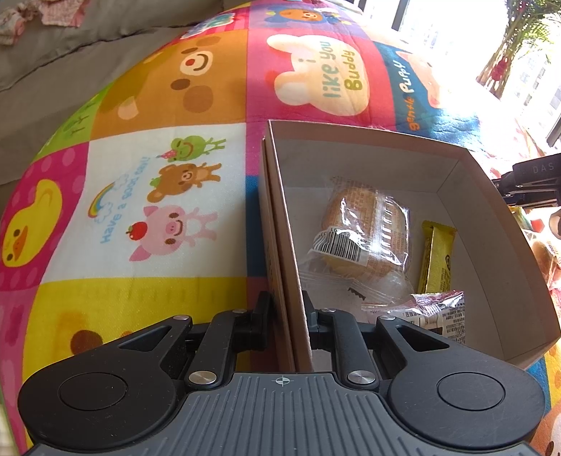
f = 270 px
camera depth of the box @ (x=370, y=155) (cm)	20.8
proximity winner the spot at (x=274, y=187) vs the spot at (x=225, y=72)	spot at (x=274, y=187)
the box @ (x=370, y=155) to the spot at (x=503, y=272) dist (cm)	15.2
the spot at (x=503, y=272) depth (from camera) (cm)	16.3
